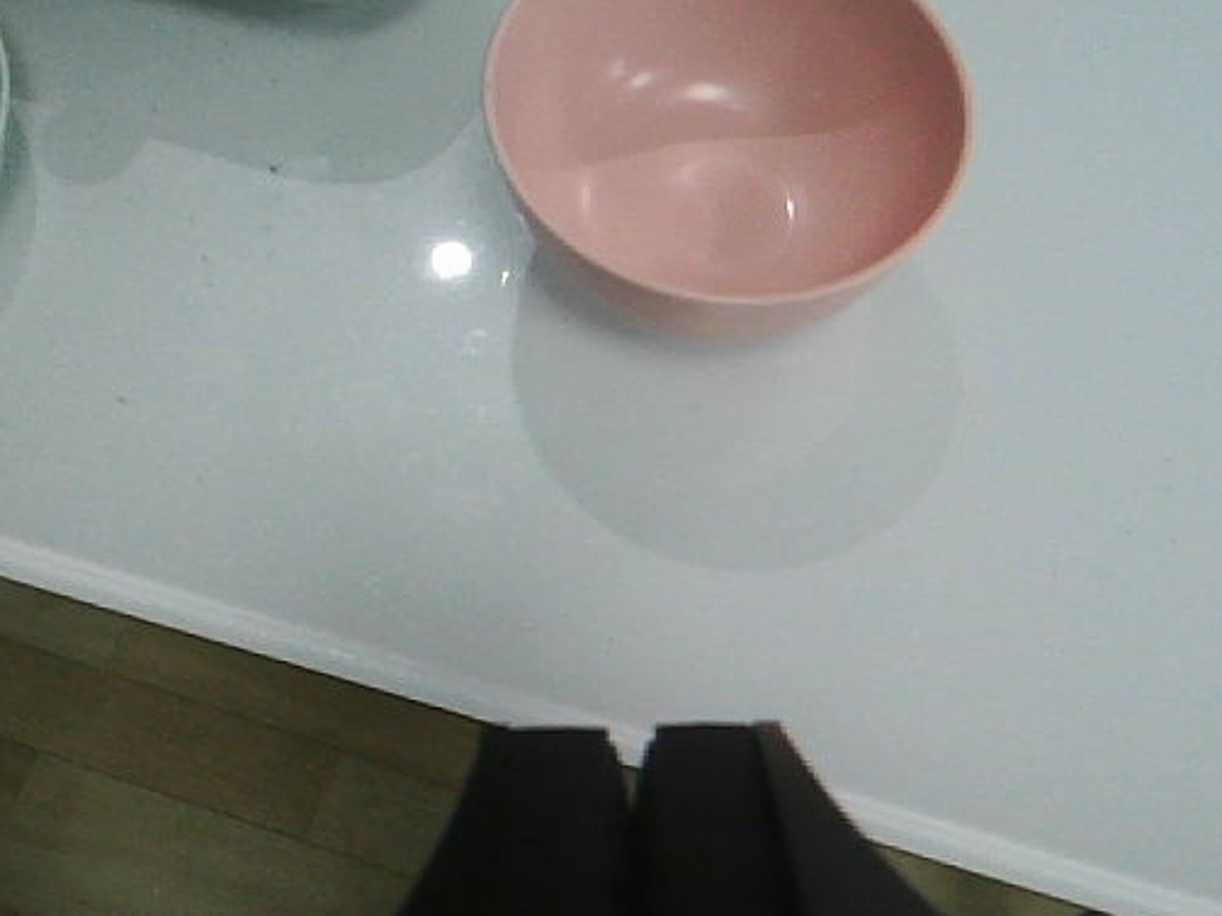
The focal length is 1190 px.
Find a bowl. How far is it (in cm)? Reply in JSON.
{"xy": [727, 117], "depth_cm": 38.2}
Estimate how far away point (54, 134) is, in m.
0.381
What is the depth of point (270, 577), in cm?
32.8
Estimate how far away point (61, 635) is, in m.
1.076
